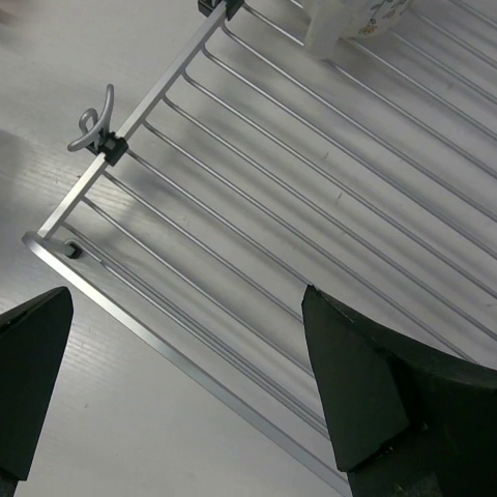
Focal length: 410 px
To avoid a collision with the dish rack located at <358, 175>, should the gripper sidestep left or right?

left

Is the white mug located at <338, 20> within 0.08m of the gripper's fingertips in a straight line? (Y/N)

N

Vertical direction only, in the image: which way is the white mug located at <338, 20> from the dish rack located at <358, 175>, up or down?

up

